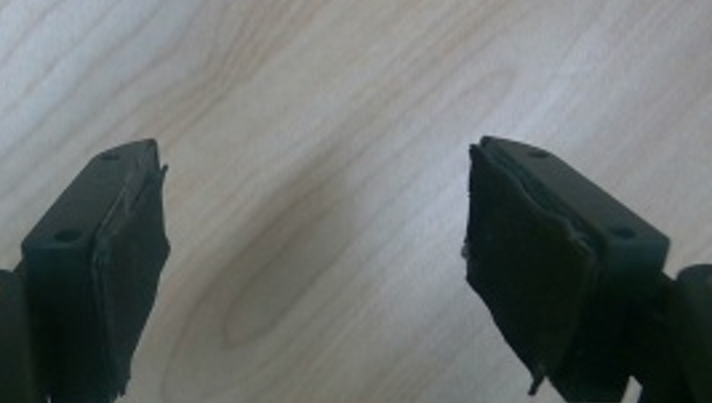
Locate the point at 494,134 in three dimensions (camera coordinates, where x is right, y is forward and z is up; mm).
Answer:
(37, 165, 18)

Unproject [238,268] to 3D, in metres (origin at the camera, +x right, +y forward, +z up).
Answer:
(-0.031, 0.150, -0.018)

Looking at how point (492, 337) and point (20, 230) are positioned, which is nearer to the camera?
point (20, 230)

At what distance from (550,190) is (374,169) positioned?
0.07m

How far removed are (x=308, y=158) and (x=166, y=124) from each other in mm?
38

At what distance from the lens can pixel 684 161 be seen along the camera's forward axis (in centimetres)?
17.6

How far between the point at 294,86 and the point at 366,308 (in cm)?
6.2

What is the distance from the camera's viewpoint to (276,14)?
0.15 metres

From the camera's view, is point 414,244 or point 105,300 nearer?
point 105,300

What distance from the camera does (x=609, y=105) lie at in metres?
0.17

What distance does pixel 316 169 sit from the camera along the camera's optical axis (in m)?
0.15

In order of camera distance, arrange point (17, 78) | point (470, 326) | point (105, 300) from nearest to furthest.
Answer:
point (105, 300)
point (17, 78)
point (470, 326)

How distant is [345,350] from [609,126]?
96 mm

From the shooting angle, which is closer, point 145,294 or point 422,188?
point 145,294

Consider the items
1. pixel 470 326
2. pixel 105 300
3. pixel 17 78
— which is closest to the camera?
pixel 105 300

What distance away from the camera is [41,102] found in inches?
5.52

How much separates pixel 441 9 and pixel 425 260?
0.224 ft

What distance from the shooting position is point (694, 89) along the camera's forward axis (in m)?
0.18

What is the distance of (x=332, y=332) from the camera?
0.15 meters

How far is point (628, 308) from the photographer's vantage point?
8.1 centimetres

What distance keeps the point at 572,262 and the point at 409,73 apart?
8.9cm

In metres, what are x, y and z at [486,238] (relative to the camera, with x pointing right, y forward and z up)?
(0.023, 0.108, -0.007)

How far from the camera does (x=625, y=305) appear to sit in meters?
0.08
